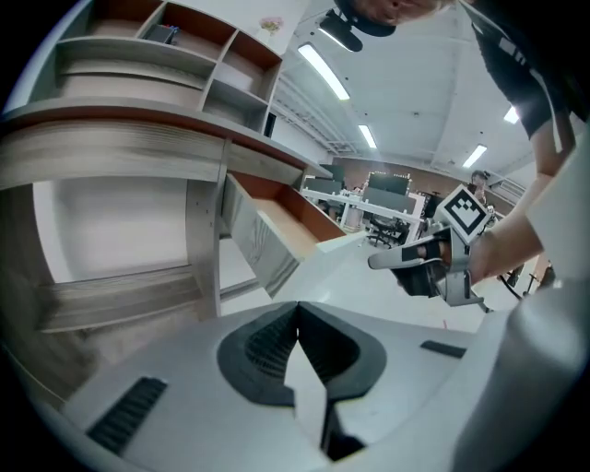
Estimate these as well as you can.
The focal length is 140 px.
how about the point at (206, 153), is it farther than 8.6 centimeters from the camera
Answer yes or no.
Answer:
Yes.
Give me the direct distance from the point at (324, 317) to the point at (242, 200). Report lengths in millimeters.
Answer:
170 millimeters.
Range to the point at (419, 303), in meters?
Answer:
0.862 meters.
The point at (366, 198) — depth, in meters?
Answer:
1.707 meters.
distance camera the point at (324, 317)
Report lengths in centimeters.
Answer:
8.0 centimeters.
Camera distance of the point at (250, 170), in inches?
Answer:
10.0 inches.
